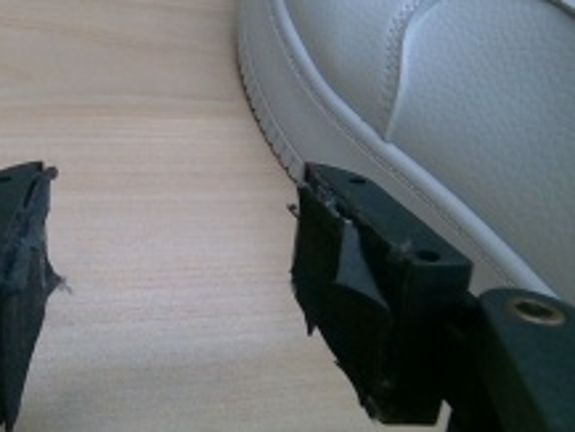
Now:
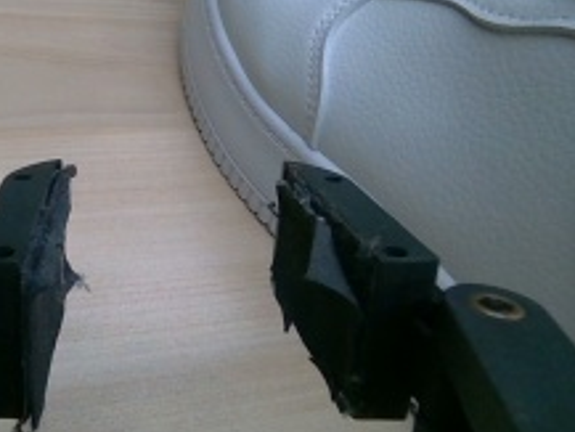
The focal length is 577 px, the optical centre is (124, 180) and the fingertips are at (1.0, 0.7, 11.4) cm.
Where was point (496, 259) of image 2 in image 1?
out of view
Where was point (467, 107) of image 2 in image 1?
[563, 101]
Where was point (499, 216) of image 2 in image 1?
out of view
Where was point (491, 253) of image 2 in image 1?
out of view
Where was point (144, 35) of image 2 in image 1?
[199, 23]
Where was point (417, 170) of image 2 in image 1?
[504, 165]
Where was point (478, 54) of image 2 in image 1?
out of view
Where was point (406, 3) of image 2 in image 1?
out of view
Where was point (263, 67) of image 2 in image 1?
[334, 57]
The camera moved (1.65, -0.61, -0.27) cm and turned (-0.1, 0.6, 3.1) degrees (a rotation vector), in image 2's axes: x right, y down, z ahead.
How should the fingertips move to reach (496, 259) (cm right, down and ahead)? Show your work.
In image 1: out of view, so can't triangulate
Estimated depth ~ 11.9 cm
Right of the camera = (x - centre x) * depth / focal length = (496 - 124) * 11.9 / 577 = 7.7 cm
Down from the camera = (y - centre y) * depth / focal length = (259 - 180) * 11.9 / 577 = 1.6 cm
Offset = (right, down, depth) - fingertips = (7.7, 1.6, 11.9) - (1.0, 0.7, 11.4) = (6.7, 0.9, 0.5) cm
Between the fingers? no
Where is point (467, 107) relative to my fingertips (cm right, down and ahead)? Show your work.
In image 1: (563, 101)
Lens distortion: small
With the camera's turn undone = (563, 101) rotated by (0.1, -0.6, -3.1) degrees = (549, 77)
Parallax in x = 549 - 467 = 82 px
Pixels from centre = 549 - 124 = 425 px
Depth = (focal length * move right - pixels from centre * move ahead) / parallax = (577 * 1.65 - 425 * (-0.27)) / 82 = (952.05 - (-114.75)) / 82 = 1066.8 / 82 = 13.0 cm
Right of the camera = (x - centre x) * depth / focal length = (467 - 124) * 13.0 / 577 = 7.7 cm
Down from the camera = (y - centre y) * depth / focal length = (107 - 180) * 13.0 / 577 = -1.6 cm
Offset = (right, down, depth) - fingertips = (7.7, -1.6, 13.0) - (1.0, 0.7, 11.4) = (6.7, -2.3, 1.6) cm
Between the fingers? no
